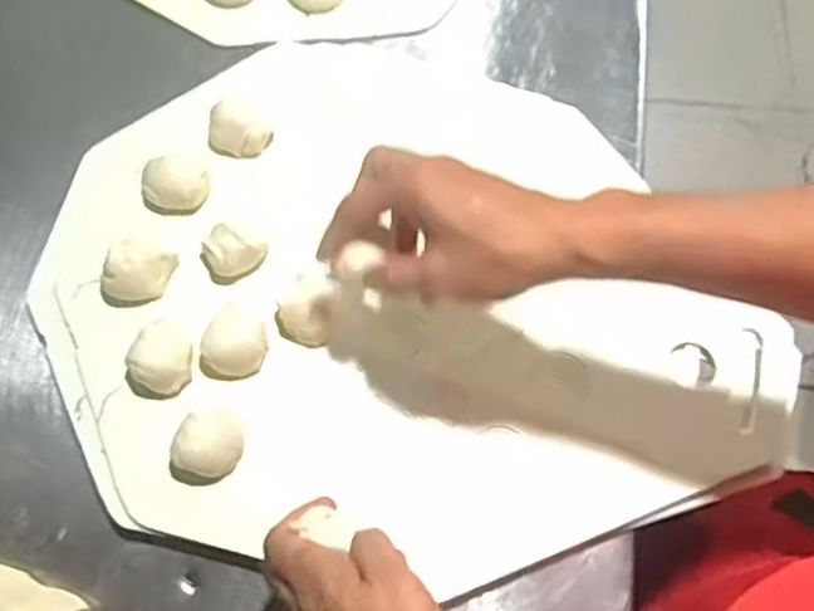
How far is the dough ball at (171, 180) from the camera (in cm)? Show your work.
Endpoints: (141, 183), (209, 183)
Physical size: about 5.2 cm
Size in the image = 209 - 141 = 68 px
Focal length: about 770 px
Depth = focal length * physical size / size in the image = 770 * 5.2 / 68 = 58.9 cm
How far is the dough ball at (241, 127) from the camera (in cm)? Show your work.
Endpoints: (208, 128), (273, 128)
Physical size: about 5.1 cm
Size in the image = 273 - 208 = 65 px
Depth = focal length * physical size / size in the image = 770 * 5.1 / 65 = 60.4 cm
